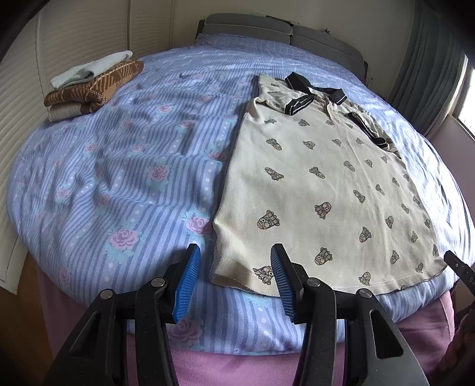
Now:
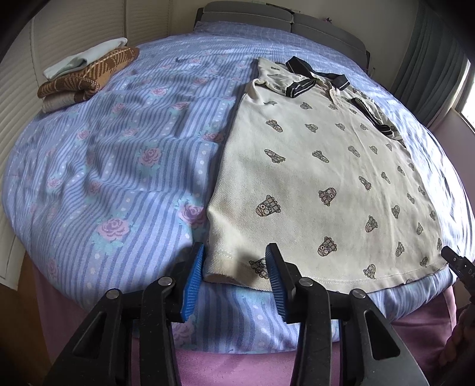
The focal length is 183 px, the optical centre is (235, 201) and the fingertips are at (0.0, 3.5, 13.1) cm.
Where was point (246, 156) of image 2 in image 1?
[248, 174]
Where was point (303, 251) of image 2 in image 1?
[301, 259]
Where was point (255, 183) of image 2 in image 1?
[256, 199]
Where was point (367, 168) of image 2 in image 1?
[361, 181]
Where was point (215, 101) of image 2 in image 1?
[218, 120]
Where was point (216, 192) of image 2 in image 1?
[221, 207]
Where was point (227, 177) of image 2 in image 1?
[231, 193]
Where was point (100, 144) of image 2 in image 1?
[109, 158]
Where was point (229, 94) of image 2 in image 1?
[231, 113]
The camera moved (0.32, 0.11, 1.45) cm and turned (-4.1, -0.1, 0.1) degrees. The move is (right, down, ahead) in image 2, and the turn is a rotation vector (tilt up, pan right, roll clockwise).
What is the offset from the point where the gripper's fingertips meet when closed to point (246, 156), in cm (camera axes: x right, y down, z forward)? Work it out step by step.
In image 1: (248, 174)
Lens distortion: small
With the camera's turn undone = (248, 174) rotated by (4.1, 0.1, -0.1) degrees = (248, 160)
Shift in y = 160 - 156 = 4 px, too small to triangulate
Depth ≈ 15.9 cm
Right of the camera = (x - centre x) * depth / focal length = (246 - 235) * 15.9 / 183 = 1.0 cm
Down from the camera = (y - centre y) * depth / focal length = (156 - 201) * 15.9 / 183 = -3.9 cm
From the fingertips = (right, down, depth) - fingertips = (1.0, -3.9, 15.9) - (0.0, 3.5, 13.1) = (1.0, -7.4, 2.8) cm
Between the fingers? no
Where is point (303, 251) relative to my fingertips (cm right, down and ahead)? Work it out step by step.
In image 1: (301, 259)
Lens distortion: small
With the camera's turn undone = (301, 259) rotated by (4.1, 0.1, -0.1) degrees = (300, 245)
Shift in y = 245 - 251 = -6 px, too small to triangulate
Depth ≈ 13.6 cm
Right of the camera ≈ 5.5 cm
Down from the camera ≈ 3.9 cm
From the fingertips = (right, down, depth) - fingertips = (5.5, 3.9, 13.6) - (0.0, 3.5, 13.1) = (5.5, 0.4, 0.5) cm
Between the fingers? no
